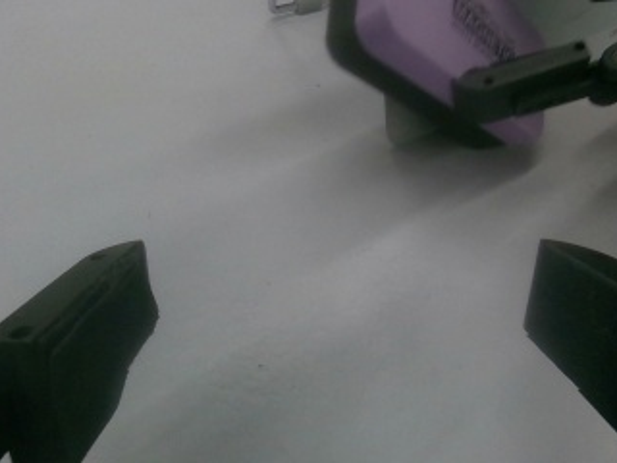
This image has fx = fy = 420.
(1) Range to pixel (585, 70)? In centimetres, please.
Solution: That's 13.8 centimetres.
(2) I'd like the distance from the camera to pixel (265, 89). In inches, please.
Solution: Close to 8.8 inches.
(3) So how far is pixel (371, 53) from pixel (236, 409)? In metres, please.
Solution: That's roughly 0.117 metres.
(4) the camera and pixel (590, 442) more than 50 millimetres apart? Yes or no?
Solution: yes
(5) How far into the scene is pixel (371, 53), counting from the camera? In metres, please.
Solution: Pixel (371, 53) sits about 0.131 metres away.
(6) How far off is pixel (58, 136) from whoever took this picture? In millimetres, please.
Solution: About 190 millimetres.
